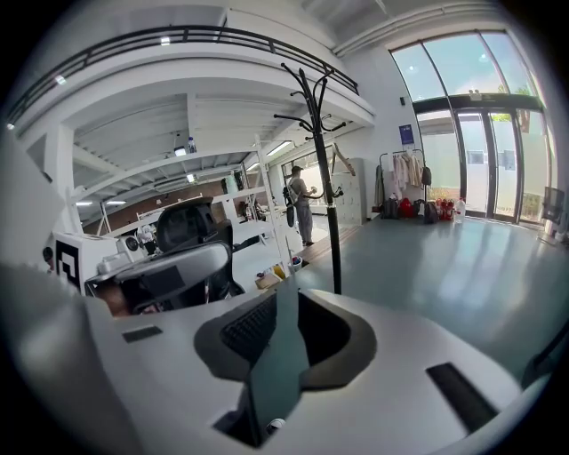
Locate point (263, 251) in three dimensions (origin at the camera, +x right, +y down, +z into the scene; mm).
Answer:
(-301, 374, 1822)

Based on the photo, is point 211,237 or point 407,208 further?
point 407,208

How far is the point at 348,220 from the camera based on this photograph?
12.598 feet

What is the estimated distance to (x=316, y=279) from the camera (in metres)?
1.550

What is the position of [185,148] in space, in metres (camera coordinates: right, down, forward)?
(-1.954, -1.472, 2.066)

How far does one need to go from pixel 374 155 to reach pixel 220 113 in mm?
3647

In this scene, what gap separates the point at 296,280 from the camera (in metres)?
1.625

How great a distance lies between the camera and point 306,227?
288.7 centimetres

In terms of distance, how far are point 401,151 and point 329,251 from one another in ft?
9.512

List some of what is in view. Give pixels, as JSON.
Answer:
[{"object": "hanger", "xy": [339, 160]}]

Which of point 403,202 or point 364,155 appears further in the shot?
point 364,155

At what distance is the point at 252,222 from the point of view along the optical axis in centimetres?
179.5

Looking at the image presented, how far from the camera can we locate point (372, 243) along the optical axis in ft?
6.657

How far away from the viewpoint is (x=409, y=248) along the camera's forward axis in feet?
5.076

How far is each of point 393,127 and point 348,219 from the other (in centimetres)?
278.3

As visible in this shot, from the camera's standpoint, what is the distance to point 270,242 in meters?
2.049

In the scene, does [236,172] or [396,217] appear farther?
[396,217]

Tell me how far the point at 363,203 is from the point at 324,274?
2780 millimetres
